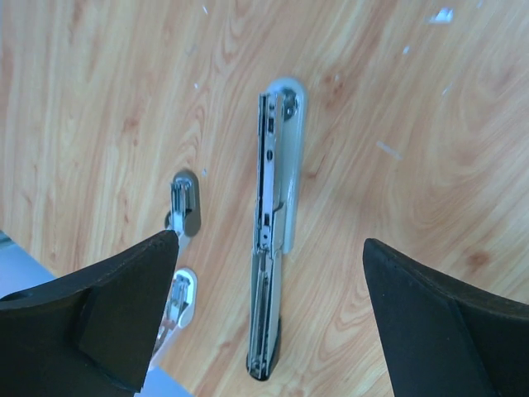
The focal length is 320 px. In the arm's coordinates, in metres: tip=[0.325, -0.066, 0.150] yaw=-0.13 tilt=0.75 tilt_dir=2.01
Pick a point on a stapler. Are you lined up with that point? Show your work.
Stapler: pixel (273, 231)
Spot straight below the gripper: (345, 186)
Error right in the picture: about -0.051 m
Error up in the picture: about -0.040 m
Picture right, in the arm's axes = (cos(yaw), sin(yaw)) = (cos(-0.13), sin(-0.13)) = (0.992, -0.130)
Picture up, in the arm's axes = (-sin(yaw), cos(yaw)) = (0.130, 0.992)
Move = error right * picture right + error up * picture up = -0.051 * (0.992, -0.130) + (-0.040) * (0.130, 0.992) = (-0.056, -0.033) m
Goal = tip + move = (0.325, -0.066) + (-0.056, -0.033) = (0.269, -0.099) m
Distance to move = sqrt((-0.056)^2 + (-0.033)^2) = 0.065 m
Lined up (within 0.02 m)? 0.065 >= 0.02, so no
